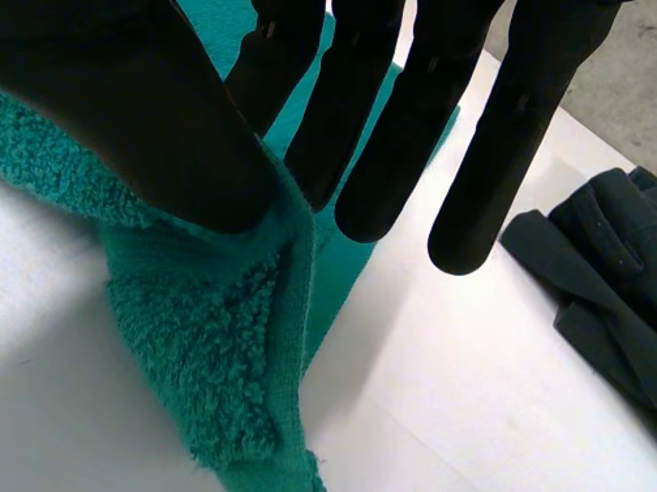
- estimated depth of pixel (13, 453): 12.5 centimetres.
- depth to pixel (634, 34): 51.0 centimetres.
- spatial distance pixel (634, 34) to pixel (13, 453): 59.4 centimetres.
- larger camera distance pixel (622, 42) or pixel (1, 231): Pixel (622, 42).
